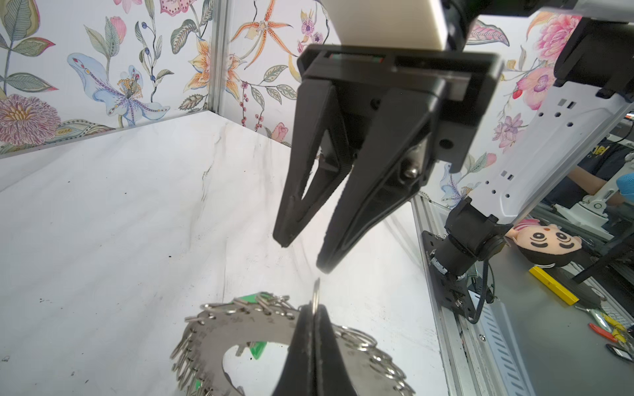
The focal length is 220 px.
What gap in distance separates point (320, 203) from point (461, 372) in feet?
1.122

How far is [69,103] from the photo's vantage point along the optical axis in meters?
0.421

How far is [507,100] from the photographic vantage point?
57.9 centimetres

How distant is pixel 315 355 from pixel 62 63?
0.606 metres

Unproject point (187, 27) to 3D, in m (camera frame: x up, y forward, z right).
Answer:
(0.411, 0.591, -0.336)

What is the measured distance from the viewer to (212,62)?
71.7 centimetres

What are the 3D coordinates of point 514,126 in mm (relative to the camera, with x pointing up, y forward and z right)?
(166, 596, 539)

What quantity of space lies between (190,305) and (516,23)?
82.3 cm

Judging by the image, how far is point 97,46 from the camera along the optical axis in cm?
42.8

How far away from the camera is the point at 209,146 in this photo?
0.558 meters

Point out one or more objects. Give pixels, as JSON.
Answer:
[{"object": "keyring", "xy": [213, 342]}]

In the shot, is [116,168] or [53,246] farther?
[116,168]

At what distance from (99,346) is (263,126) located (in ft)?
2.240

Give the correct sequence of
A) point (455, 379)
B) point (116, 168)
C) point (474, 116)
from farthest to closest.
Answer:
point (116, 168), point (455, 379), point (474, 116)

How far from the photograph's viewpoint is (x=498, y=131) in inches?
24.02

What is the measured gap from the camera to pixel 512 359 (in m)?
0.347

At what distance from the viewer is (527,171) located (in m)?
0.328

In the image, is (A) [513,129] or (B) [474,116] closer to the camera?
(B) [474,116]
